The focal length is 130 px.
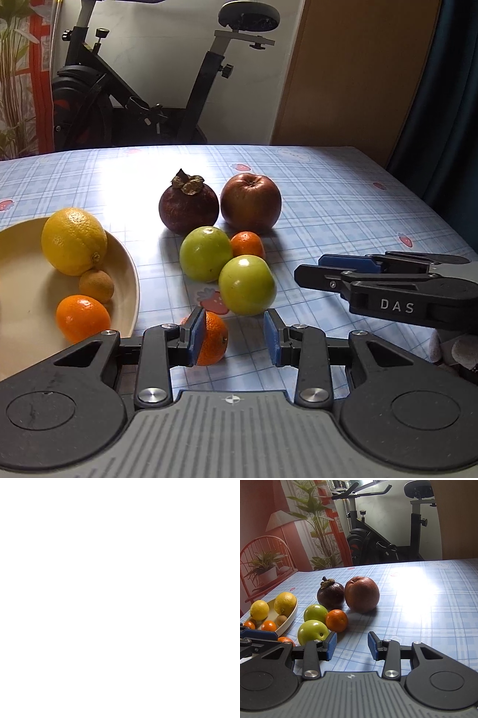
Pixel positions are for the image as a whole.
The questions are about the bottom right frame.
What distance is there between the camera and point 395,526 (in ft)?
3.77

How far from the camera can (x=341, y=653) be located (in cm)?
18.1

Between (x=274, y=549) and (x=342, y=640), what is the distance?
91.0cm

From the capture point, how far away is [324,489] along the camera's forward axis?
856 mm

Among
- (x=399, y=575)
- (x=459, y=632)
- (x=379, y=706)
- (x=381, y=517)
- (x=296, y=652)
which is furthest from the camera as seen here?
(x=381, y=517)

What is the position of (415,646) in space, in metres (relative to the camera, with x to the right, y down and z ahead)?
(0.038, 0.031, 0.083)

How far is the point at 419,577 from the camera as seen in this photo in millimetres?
298

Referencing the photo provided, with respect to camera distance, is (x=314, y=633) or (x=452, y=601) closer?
(x=314, y=633)

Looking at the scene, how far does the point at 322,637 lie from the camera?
0.581 ft

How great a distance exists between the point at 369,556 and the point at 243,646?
47.21 inches

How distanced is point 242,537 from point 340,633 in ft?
3.15

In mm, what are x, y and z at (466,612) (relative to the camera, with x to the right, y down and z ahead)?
(175, 21, 171)

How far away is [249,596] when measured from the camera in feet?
2.42

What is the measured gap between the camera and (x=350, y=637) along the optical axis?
20.4cm

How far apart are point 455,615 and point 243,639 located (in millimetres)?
288

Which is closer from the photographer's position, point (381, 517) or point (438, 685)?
point (438, 685)

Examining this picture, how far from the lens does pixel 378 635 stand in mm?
193

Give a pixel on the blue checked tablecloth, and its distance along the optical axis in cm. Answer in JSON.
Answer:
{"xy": [435, 608], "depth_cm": 20.2}
